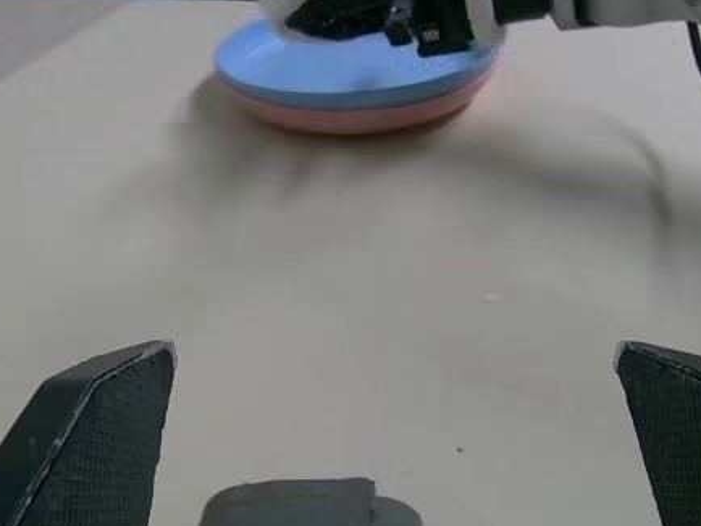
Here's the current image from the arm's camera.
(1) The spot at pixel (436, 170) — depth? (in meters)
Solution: 0.364 m
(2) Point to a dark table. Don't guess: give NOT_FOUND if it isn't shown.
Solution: NOT_FOUND
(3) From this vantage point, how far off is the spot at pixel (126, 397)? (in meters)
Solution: 0.082 m
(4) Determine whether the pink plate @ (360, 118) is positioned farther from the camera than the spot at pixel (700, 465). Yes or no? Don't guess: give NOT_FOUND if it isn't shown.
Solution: Yes
